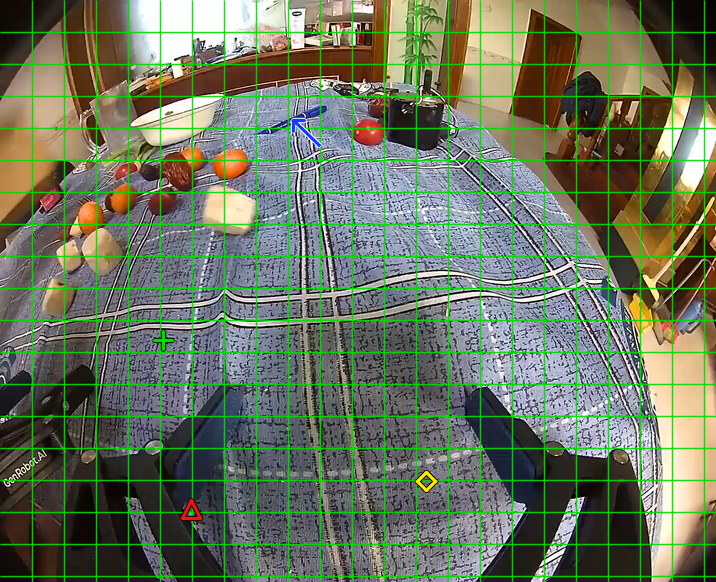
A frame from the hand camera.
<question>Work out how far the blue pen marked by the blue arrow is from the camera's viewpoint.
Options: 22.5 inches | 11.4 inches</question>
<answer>11.4 inches</answer>
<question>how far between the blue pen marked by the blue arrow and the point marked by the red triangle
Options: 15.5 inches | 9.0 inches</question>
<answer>15.5 inches</answer>
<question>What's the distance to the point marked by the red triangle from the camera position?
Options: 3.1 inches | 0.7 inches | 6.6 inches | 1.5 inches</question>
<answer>3.1 inches</answer>
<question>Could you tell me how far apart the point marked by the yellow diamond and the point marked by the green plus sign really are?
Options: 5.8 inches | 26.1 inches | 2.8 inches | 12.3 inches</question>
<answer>5.8 inches</answer>
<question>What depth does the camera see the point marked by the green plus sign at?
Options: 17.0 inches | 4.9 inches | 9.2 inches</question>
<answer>4.9 inches</answer>
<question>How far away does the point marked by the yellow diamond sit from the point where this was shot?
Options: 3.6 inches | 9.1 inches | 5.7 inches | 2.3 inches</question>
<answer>3.6 inches</answer>
